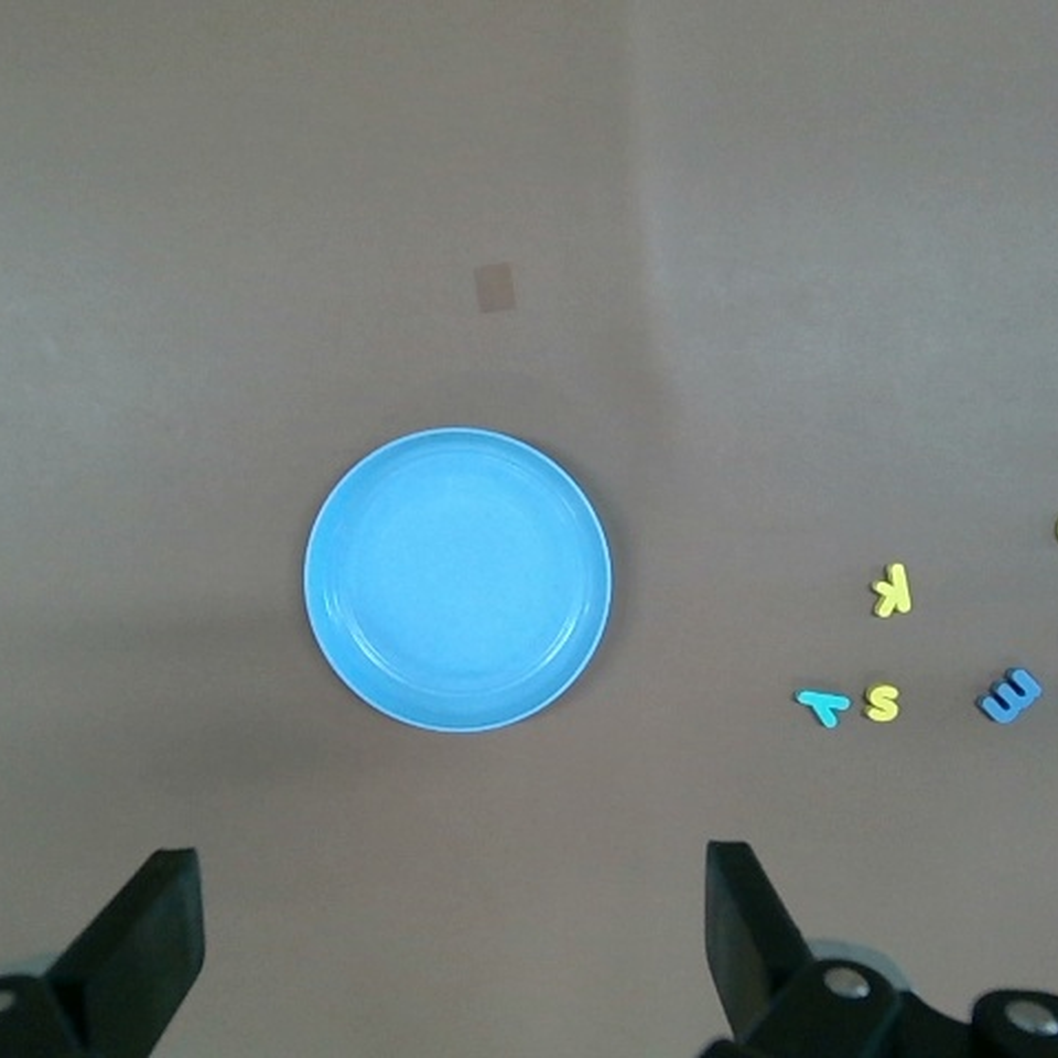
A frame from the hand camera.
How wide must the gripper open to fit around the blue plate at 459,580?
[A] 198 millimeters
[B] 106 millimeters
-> A
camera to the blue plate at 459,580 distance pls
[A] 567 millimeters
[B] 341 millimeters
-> A
